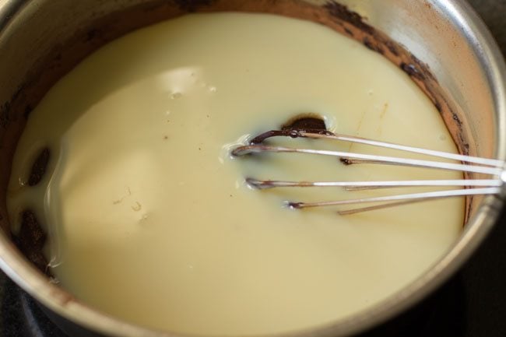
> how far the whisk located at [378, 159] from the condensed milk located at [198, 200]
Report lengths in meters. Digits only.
0.077
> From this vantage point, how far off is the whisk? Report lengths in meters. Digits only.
0.352
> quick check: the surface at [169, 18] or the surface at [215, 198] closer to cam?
surface at [215, 198]
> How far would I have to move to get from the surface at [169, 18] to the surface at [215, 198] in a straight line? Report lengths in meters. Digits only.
0.104
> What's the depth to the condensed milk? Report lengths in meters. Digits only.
0.385
